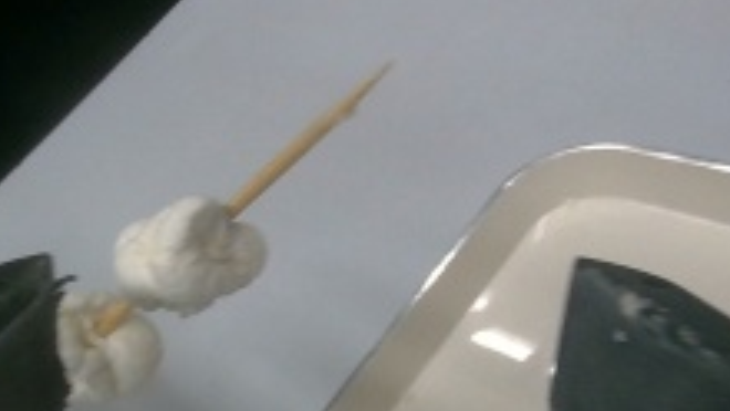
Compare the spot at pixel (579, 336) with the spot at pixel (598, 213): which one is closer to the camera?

The spot at pixel (579, 336)

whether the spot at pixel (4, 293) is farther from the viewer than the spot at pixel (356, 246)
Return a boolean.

False

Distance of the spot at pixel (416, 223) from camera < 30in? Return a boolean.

True

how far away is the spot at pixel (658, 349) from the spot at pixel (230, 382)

7.9in

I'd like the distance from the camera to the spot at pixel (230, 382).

10.3in

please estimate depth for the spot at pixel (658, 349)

3.3in

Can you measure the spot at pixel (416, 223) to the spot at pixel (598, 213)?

2.5in

